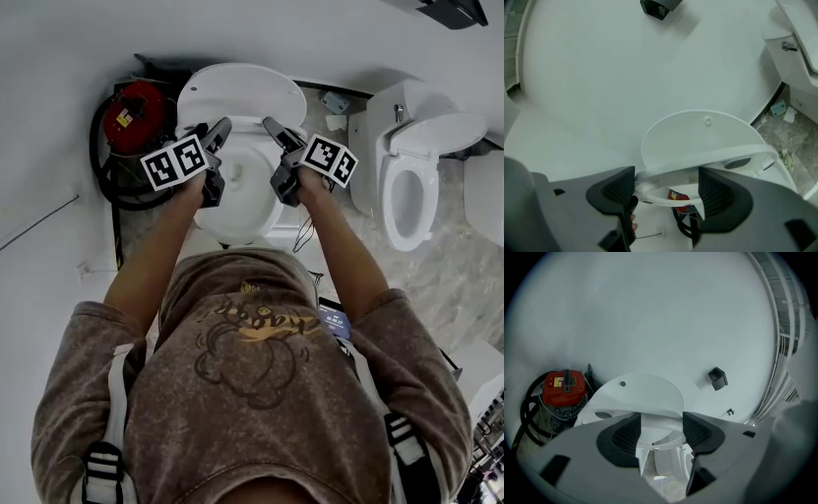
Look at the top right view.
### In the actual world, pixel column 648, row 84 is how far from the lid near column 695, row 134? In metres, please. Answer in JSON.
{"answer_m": 0.364}

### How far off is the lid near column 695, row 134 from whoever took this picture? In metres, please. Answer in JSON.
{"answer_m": 0.200}

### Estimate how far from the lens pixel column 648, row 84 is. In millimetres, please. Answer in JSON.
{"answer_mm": 431}

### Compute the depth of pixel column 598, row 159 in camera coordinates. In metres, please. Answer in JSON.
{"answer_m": 0.671}

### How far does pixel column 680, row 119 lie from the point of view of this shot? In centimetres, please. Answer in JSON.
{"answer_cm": 18.7}

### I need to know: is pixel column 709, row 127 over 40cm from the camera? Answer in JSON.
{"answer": false}

